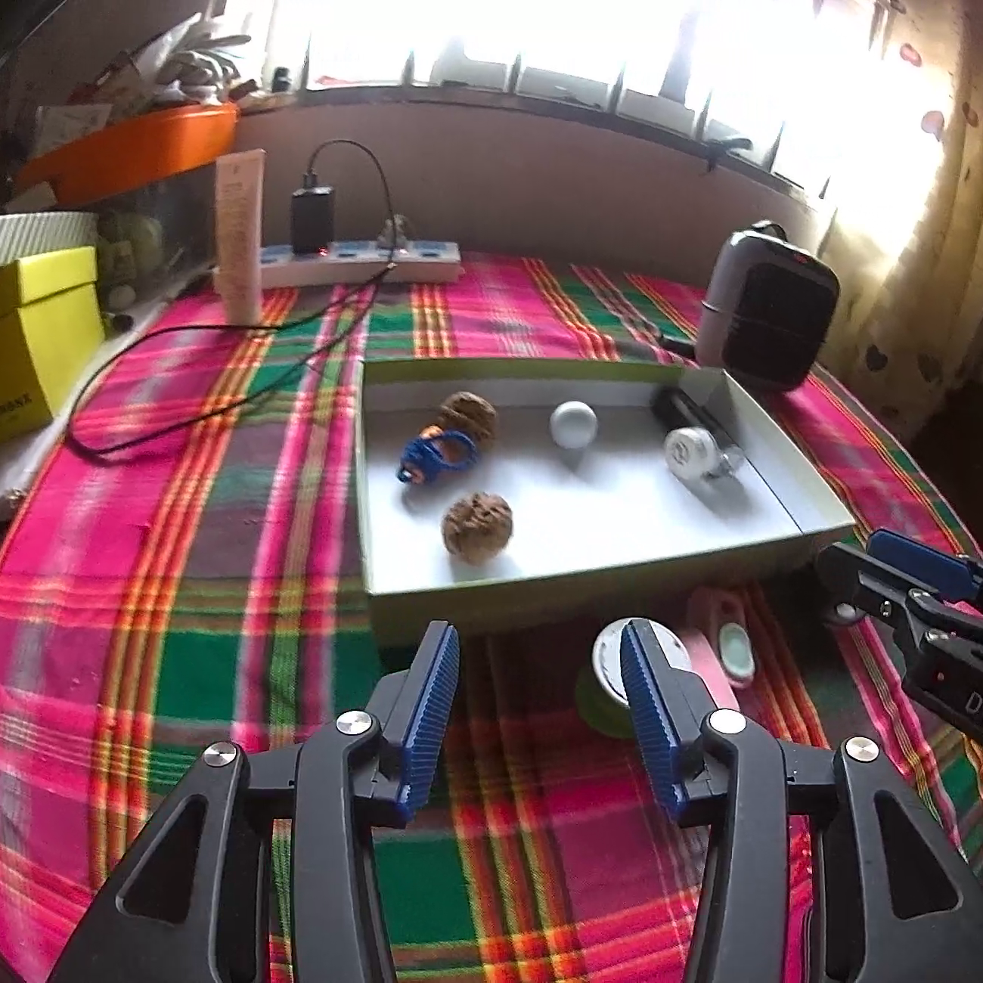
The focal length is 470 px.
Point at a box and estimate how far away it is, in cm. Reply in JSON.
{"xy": [607, 530], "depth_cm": 22.1}
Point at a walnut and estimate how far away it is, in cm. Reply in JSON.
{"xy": [477, 527], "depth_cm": 17.5}
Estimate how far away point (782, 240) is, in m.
0.327
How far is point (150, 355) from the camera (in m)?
0.258
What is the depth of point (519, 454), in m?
0.246
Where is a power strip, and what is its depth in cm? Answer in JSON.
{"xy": [351, 261], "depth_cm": 36.9}
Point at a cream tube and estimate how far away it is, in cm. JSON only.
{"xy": [237, 172], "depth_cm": 21.5}
